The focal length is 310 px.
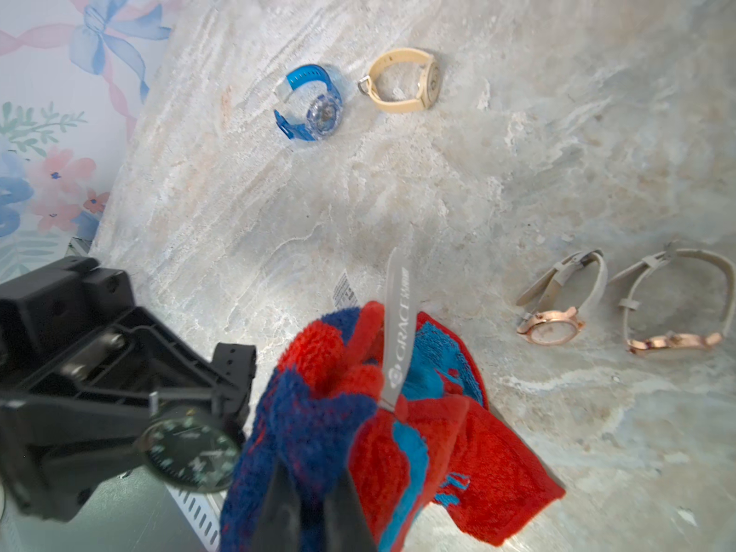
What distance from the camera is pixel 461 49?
293 millimetres

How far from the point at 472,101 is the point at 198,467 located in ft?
1.022

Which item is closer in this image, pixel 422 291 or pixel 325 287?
pixel 422 291

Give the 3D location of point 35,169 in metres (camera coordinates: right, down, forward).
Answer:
(-0.544, -0.163, 0.428)

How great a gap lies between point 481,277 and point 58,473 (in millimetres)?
275

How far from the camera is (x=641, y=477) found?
22.1cm

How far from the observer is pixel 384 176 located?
0.304 m

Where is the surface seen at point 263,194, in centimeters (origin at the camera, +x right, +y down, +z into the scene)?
(-12.6, -9.1, 35.4)

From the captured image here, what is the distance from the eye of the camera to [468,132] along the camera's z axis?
0.282 meters

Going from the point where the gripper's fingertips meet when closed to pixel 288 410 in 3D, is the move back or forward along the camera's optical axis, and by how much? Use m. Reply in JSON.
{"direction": "back", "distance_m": 0.021}

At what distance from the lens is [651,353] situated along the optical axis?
0.224 metres

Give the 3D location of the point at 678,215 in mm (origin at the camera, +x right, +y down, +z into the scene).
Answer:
(194, -36, 231)

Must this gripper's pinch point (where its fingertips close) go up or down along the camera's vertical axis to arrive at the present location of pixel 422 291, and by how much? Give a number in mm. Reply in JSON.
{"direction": "up", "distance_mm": 38}

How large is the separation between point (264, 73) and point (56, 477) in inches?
16.34

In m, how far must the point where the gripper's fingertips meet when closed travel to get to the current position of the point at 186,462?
0.058

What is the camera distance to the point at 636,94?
246 millimetres

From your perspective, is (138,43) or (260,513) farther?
(138,43)

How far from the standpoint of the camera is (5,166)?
396 mm

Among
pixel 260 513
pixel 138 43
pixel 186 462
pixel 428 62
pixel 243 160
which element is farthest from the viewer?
pixel 138 43

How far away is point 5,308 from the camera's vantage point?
10.0 centimetres

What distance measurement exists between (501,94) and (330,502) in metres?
0.303

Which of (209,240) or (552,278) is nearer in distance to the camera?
(552,278)

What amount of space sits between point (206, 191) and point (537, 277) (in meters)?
0.384

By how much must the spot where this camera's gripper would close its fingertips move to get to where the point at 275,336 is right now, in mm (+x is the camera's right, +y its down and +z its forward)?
(-88, 10, 230)

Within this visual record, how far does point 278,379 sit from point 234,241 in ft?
1.048

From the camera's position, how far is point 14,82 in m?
0.374

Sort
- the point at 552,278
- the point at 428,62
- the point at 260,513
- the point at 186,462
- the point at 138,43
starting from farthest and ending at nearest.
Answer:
the point at 138,43
the point at 428,62
the point at 552,278
the point at 186,462
the point at 260,513
